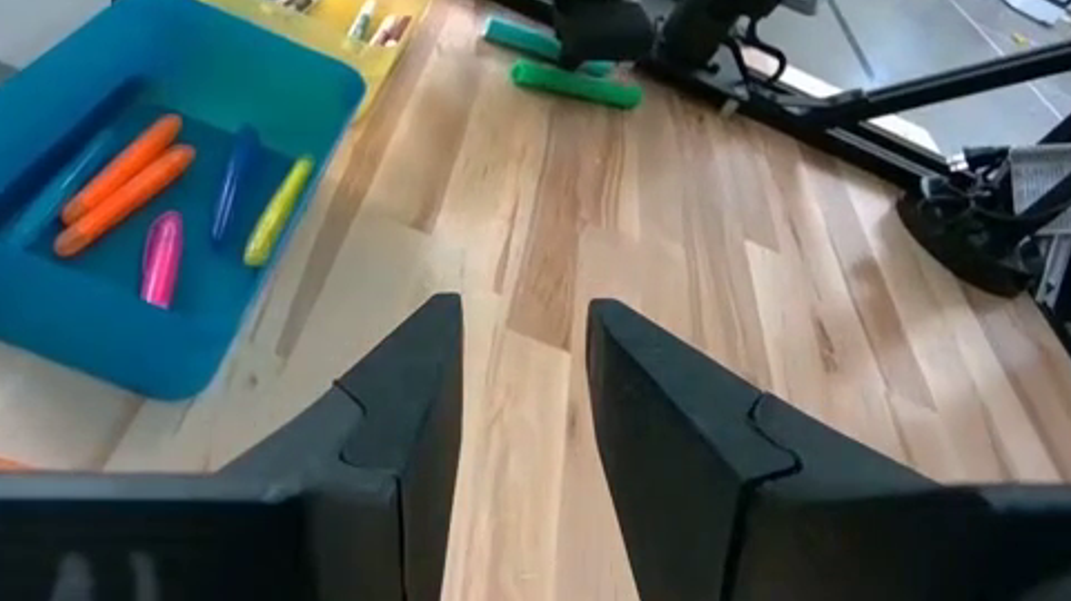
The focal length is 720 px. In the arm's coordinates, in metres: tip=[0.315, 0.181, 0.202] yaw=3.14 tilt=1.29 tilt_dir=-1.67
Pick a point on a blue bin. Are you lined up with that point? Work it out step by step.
Blue bin: at (121, 183)
Where the gripper would land, going straight down: below the picture
Offset right in the picture: about -0.134 m
Offset up in the picture: about 0.204 m
Picture right, in the arm's axes = (cos(yaw), sin(yaw)) = (cos(3.14), sin(3.14)) = (-1.000, 0.002)
Picture up, in the arm's axes = (-sin(yaw), cos(yaw)) = (-0.002, -1.000)
Move = offset right * picture right + offset up * picture up = -0.134 * (-1.000, 0.002) + 0.204 * (-0.002, -1.000) = (0.134, -0.204) m
New position = tip + move = (0.315, 0.181) + (0.134, -0.204) = (0.449, -0.023) m
Length of the move = sqrt(0.134^2 + (-0.204)^2) = 0.244 m
Lined up (within 0.02 m)? 0.244 >= 0.02, so no
